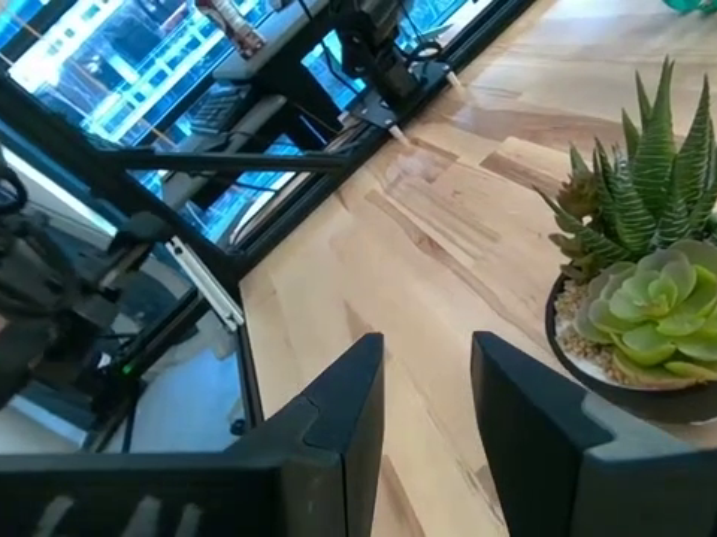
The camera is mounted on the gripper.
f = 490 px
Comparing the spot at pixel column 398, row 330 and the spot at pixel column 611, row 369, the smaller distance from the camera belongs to the spot at pixel column 611, row 369.
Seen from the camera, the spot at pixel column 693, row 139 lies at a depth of 0.179 metres.
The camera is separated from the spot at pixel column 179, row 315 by 0.729 metres.
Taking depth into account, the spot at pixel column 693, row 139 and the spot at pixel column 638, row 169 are 0.026 metres apart.
